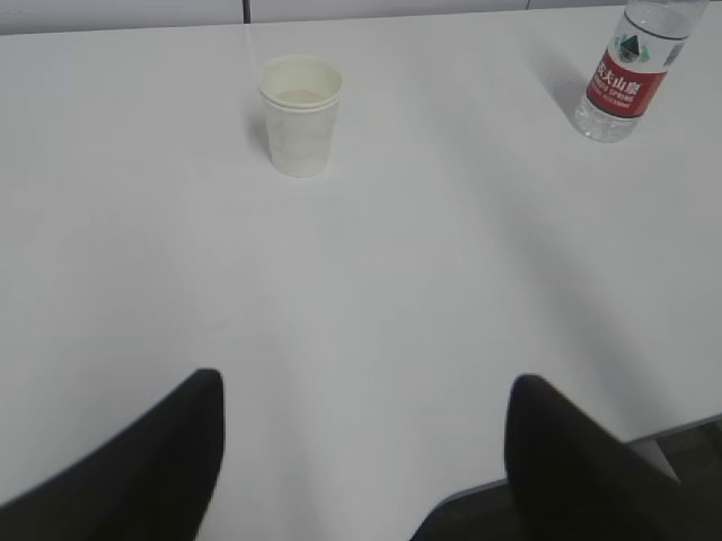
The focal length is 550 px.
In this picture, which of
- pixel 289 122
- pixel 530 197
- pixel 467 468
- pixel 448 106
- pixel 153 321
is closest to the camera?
pixel 467 468

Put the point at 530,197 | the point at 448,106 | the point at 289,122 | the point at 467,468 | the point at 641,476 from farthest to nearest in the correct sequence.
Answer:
the point at 448,106 > the point at 530,197 > the point at 289,122 > the point at 467,468 > the point at 641,476

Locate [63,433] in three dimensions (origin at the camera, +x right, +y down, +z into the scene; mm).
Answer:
(-179, 109, 337)

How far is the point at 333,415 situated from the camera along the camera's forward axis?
0.36 m

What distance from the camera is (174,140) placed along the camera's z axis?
51.7 centimetres

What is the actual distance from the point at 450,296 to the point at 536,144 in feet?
0.73

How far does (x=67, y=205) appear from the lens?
17.85 inches

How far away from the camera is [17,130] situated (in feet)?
1.66

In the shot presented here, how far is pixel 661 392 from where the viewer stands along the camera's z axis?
39.3 centimetres

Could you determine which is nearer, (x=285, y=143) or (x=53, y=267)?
(x=53, y=267)

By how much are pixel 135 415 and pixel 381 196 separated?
26.4cm

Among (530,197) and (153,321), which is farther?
(530,197)

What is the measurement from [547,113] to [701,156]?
0.522 ft

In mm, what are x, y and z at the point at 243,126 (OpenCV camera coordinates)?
(-115, -122, 540)

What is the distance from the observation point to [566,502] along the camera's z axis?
0.09 m

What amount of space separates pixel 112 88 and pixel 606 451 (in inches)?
22.97

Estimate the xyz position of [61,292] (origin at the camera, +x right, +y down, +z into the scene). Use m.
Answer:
(-0.214, 0.029, 0.400)

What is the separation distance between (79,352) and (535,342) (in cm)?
31.8

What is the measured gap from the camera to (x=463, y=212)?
19.36 inches

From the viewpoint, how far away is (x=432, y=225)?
1.566 feet

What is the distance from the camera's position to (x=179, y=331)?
0.39 meters

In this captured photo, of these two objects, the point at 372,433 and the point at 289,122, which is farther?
the point at 289,122

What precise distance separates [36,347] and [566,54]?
636mm
